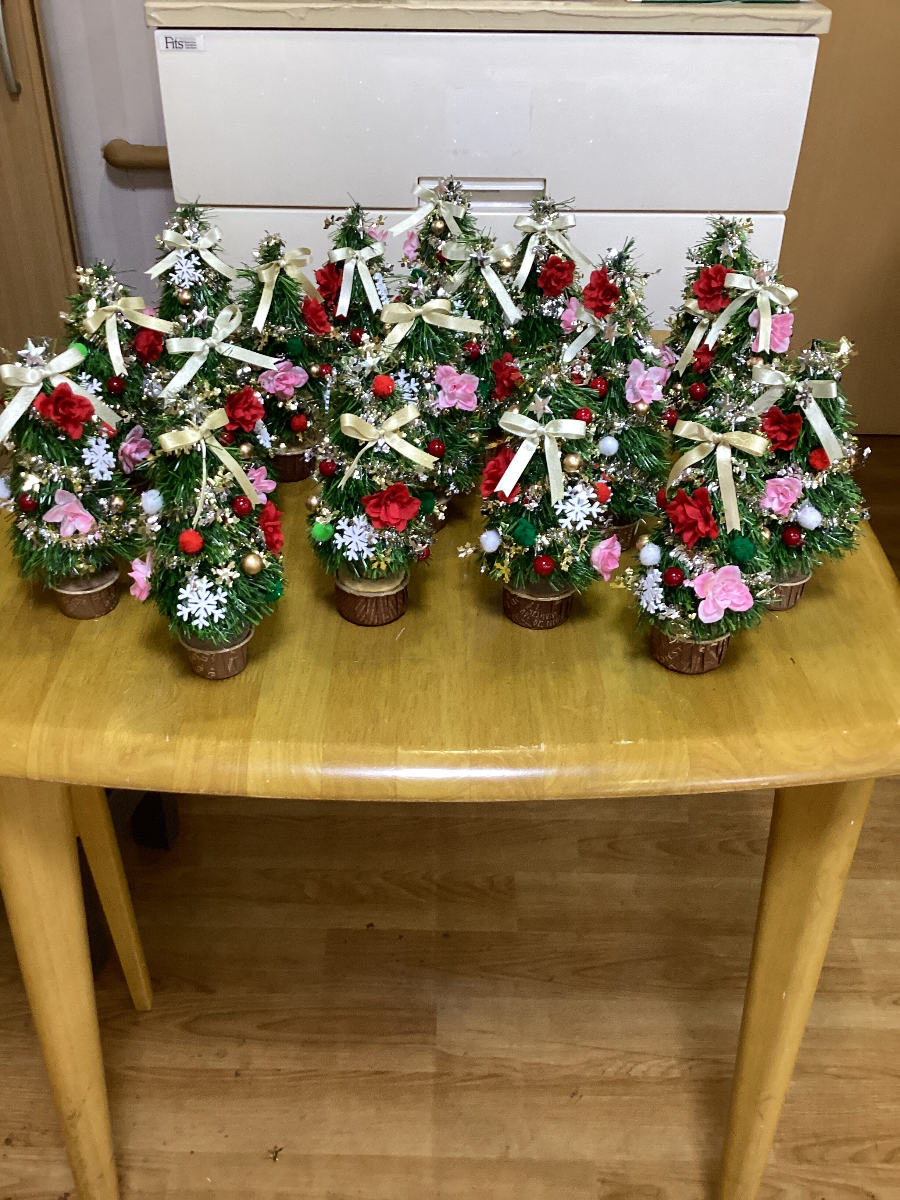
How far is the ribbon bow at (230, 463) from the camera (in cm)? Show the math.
Edges: (216, 409), (255, 505)
Actual size ≈ 6.2 cm
Size in pixels = √((255 - 216)² + (505 - 409)²) = 104 px
Focal length ≈ 1070 px
Distance = focal length · actual size / size in pixels = 1070 · 6.2 / 104 = 63.8 cm
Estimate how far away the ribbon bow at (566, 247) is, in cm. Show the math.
Edges: (520, 264), (590, 264)
Actual size ≈ 6.9 cm
Size in pixels = 590 - 520 = 70 px
Distance = focal length · actual size / size in pixels = 1070 · 6.9 / 70 = 105.5 cm
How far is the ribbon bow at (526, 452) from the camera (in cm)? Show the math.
Edges: (564, 419), (553, 505)
Actual size ≈ 5.7 cm
Size in pixels = √((564 - 553)² + (505 - 419)²) = 87 px
Distance = focal length · actual size / size in pixels = 1070 · 5.7 / 87 = 70.1 cm
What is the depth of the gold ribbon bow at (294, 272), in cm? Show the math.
Edges: (251, 325), (318, 292)
Actual size ≈ 5.9 cm
Size in pixels = √((318 - 251)² + (325 - 292)²) = 75 px
Distance = focal length · actual size / size in pixels = 1070 · 5.9 / 75 = 84.2 cm
